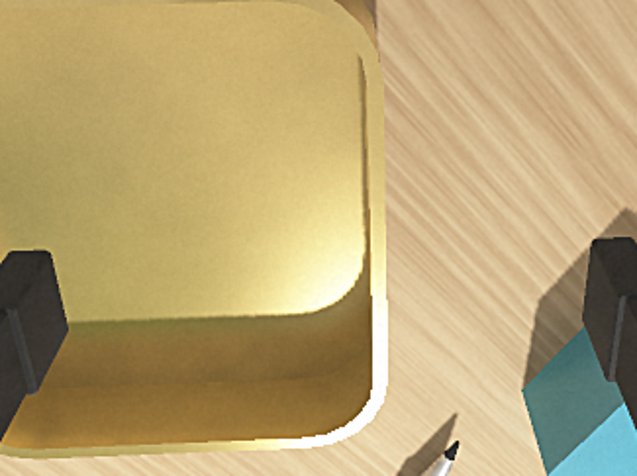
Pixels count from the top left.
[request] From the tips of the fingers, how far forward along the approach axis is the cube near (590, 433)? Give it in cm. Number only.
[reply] 10.5
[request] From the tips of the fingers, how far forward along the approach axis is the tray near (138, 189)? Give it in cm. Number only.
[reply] 14.7
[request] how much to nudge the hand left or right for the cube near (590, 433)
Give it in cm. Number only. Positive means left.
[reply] -9.6
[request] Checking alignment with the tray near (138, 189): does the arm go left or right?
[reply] left
